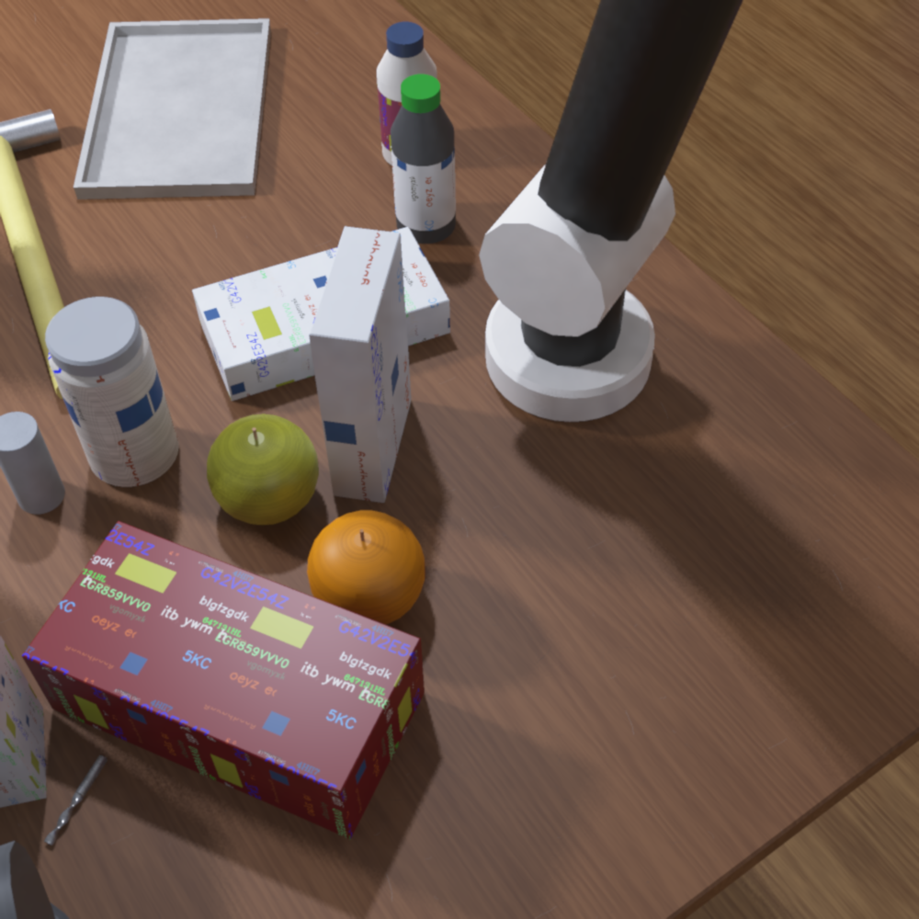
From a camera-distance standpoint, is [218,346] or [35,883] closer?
[35,883]

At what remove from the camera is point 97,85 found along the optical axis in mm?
1201

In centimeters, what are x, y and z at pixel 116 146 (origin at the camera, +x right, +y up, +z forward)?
(-30.2, 27.6, 116.6)

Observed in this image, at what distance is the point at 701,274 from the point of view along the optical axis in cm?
107.0

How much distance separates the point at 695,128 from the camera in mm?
2405

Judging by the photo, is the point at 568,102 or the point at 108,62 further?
the point at 108,62

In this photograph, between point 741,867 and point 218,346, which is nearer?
point 741,867

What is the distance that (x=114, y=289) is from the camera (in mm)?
1067

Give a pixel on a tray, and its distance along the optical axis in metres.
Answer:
(176,110), 1.194 metres

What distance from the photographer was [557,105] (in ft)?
8.029

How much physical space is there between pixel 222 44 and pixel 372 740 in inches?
29.85

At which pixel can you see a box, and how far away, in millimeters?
[231, 675], 779 millimeters

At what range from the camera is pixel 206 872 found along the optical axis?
2.567 feet

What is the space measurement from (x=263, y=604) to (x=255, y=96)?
0.567 m

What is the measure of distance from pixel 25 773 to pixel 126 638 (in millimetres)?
97

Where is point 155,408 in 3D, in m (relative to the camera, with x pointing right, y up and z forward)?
(-0.207, 0.035, 0.904)

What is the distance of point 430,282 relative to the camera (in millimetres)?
1015

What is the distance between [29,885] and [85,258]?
566 millimetres

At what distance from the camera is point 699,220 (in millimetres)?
2262
